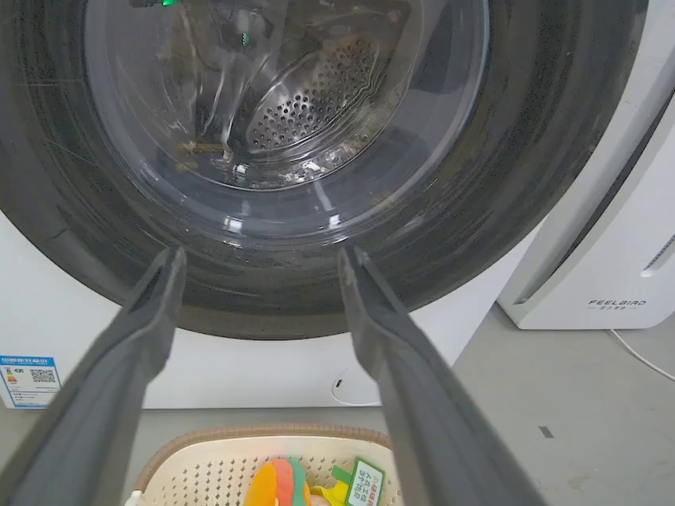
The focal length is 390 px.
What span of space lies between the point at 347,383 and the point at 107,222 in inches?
15.25

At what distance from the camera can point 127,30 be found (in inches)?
10.53

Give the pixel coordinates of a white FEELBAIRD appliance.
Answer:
(664,198)

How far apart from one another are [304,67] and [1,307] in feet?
1.28

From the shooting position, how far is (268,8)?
0.30m

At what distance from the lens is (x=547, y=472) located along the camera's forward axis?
645 millimetres

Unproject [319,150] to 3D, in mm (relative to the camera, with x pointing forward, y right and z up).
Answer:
(386, -20, 102)

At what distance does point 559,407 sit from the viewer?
29.68 inches

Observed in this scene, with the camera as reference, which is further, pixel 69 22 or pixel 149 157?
pixel 149 157

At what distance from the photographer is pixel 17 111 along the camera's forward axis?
0.23 metres

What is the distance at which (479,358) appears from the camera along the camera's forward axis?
2.638ft

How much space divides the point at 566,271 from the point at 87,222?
79.8cm

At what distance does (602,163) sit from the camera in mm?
707

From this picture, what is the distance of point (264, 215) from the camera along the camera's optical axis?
15.19 inches

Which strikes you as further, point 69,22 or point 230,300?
point 230,300

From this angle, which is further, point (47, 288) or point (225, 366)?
point (225, 366)

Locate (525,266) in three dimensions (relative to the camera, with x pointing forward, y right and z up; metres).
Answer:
(0.861, 0.373, -0.026)

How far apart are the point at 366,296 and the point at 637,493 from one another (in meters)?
0.80

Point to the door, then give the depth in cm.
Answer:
(25, 198), 26.3 cm
